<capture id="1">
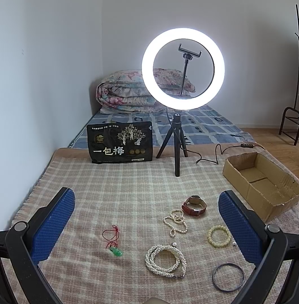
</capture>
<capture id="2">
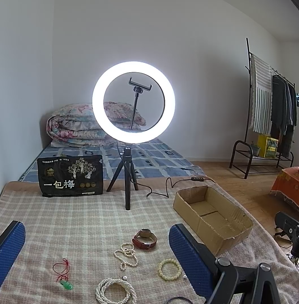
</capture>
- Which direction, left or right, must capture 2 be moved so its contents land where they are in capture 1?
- Right.
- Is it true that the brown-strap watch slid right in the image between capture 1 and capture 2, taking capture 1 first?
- No.
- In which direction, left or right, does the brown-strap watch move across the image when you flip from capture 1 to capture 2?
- Left.
